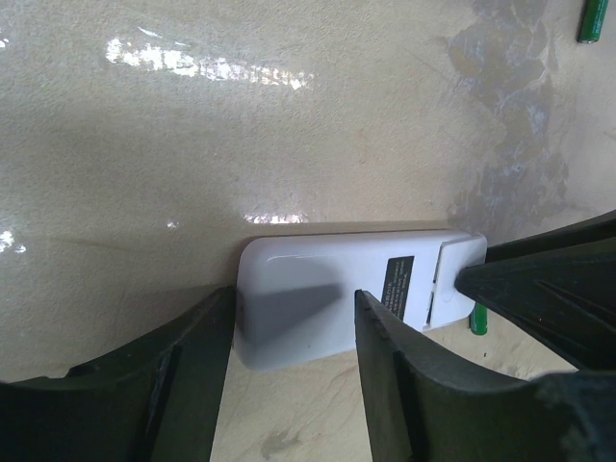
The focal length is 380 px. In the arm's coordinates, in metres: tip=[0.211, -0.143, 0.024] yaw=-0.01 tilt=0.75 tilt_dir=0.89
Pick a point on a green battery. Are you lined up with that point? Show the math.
Green battery: pixel (598, 16)
Where the gripper would land if lowered vertically: (293, 295)
Error right in the picture ~ 0.206 m
Error up in the picture ~ 0.129 m
Picture right, in the arm's axes = (cos(yaw), sin(yaw)) = (cos(-0.01), sin(-0.01)) = (1.000, -0.010)
Picture up, in the arm's axes = (-sin(yaw), cos(yaw)) = (0.010, 1.000)
Move = error right * picture right + error up * picture up = 0.206 * (1.000, -0.010) + 0.129 * (0.010, 1.000) = (0.207, 0.127) m
New position = tip + move = (0.211, -0.143) + (0.207, 0.127) = (0.418, -0.016) m
Distance to move = sqrt(0.207**2 + 0.127**2) = 0.243 m
Lined up (within 0.02 m)? 0.243 >= 0.02, so no
